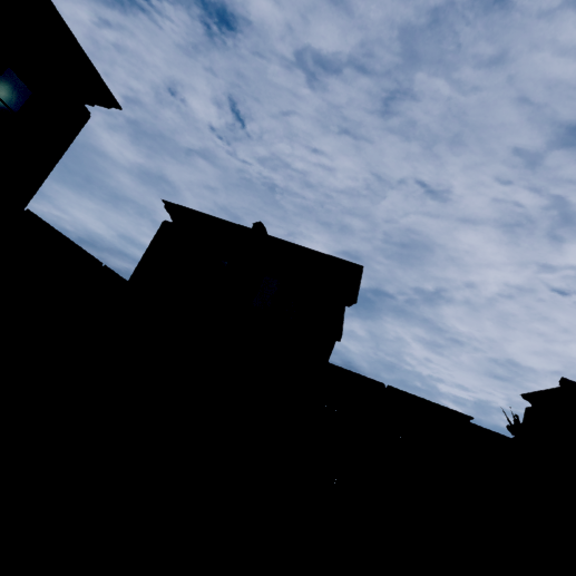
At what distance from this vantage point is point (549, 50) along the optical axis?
76528 millimetres

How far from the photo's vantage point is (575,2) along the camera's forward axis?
73390 millimetres

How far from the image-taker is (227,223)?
20.0 m

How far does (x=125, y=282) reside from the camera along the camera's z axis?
1730cm

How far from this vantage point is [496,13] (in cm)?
7894

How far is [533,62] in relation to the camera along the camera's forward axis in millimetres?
78094

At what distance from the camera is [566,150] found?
77.5 meters

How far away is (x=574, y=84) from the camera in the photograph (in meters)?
75.8

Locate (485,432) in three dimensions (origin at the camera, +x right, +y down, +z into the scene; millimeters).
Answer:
(9402, 6966, 15809)

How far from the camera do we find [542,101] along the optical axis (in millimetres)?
78408
